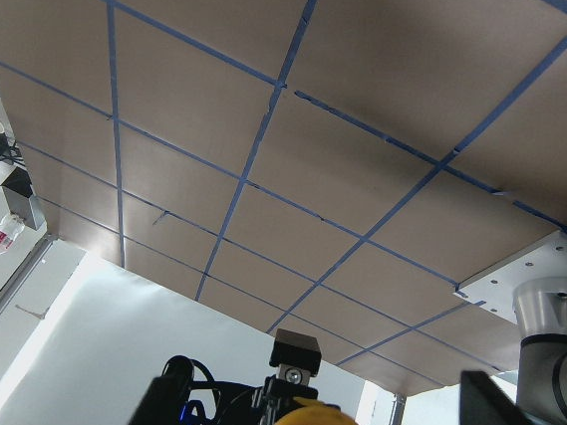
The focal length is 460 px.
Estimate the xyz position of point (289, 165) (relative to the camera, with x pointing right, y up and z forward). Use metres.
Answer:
(0.009, 0.073, 0.727)

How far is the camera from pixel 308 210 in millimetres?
810

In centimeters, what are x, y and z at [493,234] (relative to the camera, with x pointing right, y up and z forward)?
(31.5, -3.3, 69.4)

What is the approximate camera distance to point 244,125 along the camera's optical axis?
2.260 ft

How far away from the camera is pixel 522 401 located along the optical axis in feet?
2.148

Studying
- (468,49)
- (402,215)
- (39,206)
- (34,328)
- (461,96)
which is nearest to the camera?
(468,49)

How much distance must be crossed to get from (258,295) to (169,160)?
0.498 meters

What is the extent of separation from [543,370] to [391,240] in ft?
0.959

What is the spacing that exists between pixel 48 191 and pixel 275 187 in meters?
0.631

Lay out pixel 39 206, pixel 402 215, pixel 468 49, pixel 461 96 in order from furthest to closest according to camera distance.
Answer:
pixel 39 206
pixel 402 215
pixel 461 96
pixel 468 49

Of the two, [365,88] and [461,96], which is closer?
[461,96]

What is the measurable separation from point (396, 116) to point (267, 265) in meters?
0.546

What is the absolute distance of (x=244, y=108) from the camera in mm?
660

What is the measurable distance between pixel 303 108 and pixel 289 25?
122 mm

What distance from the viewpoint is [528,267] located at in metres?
0.694

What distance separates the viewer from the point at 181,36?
59.1 cm

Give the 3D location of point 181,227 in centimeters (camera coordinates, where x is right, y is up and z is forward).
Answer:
(-22.6, -3.3, 102.7)

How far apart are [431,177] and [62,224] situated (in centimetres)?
100.4

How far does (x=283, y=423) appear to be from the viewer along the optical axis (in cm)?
18.4

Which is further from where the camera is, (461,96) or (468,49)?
(461,96)

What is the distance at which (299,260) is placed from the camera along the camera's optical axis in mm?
969

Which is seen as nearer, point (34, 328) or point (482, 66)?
point (482, 66)

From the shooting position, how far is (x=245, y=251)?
3.339 ft
